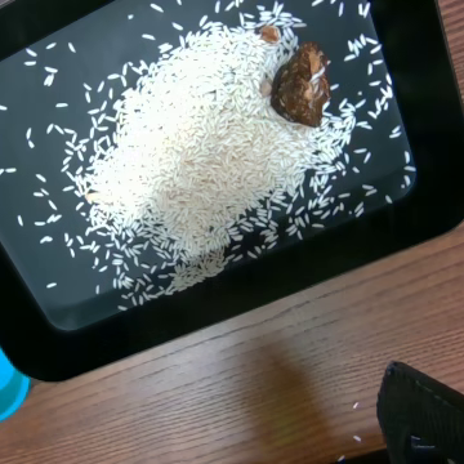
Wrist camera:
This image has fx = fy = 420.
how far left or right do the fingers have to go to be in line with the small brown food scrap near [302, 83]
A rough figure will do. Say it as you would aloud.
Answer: right by six centimetres
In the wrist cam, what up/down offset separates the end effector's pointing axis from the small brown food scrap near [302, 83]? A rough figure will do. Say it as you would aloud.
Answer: up by five centimetres
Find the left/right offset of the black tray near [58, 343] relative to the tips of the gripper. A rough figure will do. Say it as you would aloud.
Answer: left by eight centimetres
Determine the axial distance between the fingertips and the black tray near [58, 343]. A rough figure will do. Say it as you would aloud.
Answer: fifteen centimetres
